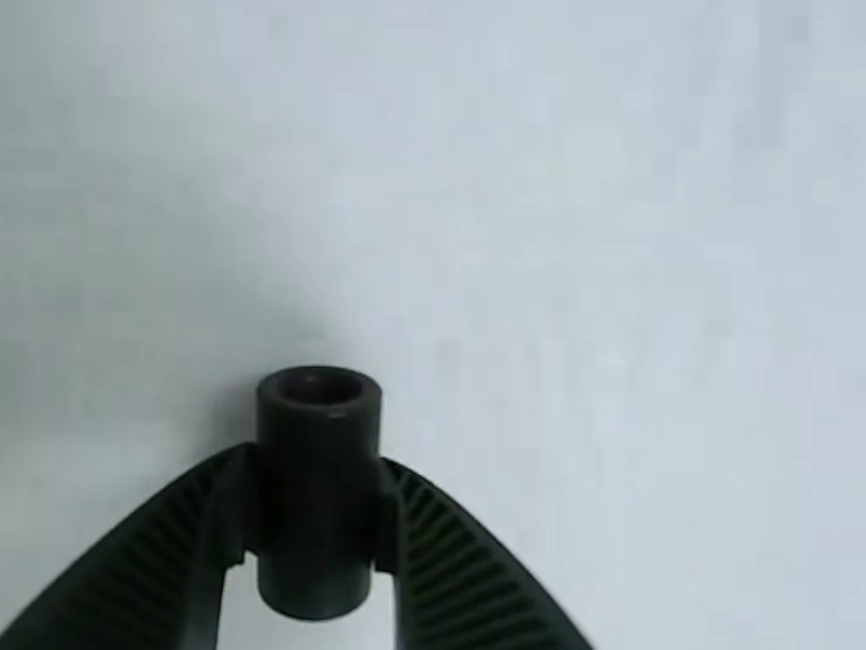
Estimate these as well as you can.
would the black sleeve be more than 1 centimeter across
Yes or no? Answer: yes
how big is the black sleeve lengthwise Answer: roughly 4 centimeters
